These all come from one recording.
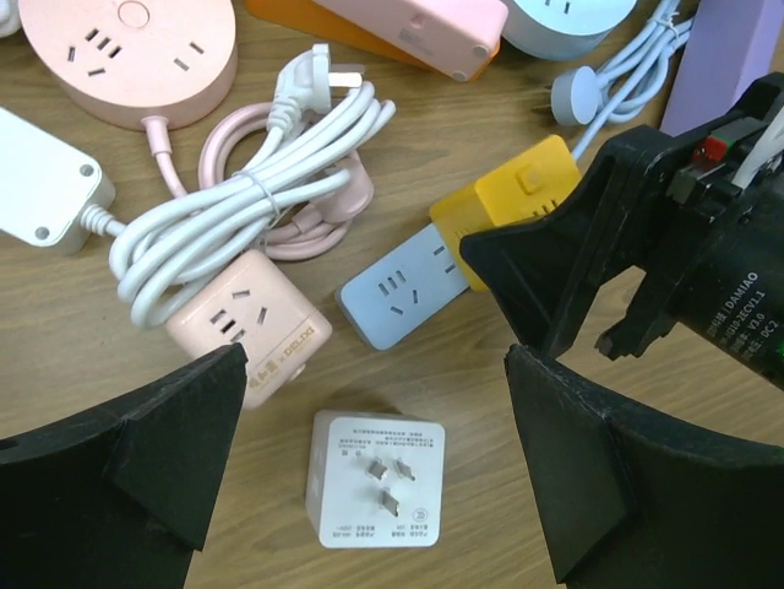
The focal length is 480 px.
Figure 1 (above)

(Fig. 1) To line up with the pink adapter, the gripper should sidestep left.
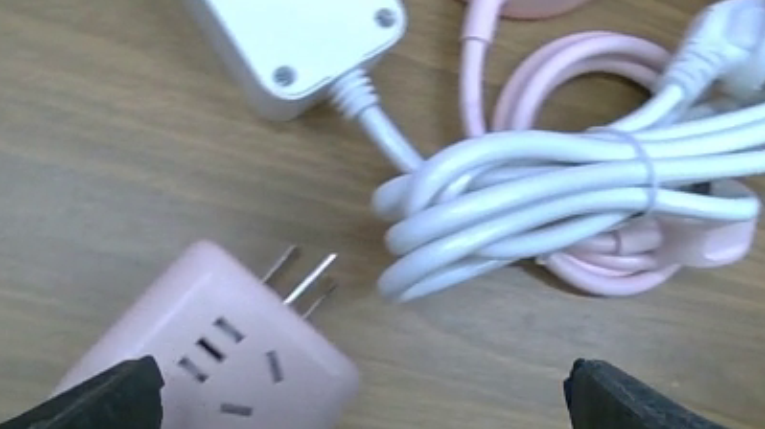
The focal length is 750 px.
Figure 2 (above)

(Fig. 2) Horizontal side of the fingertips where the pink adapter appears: left
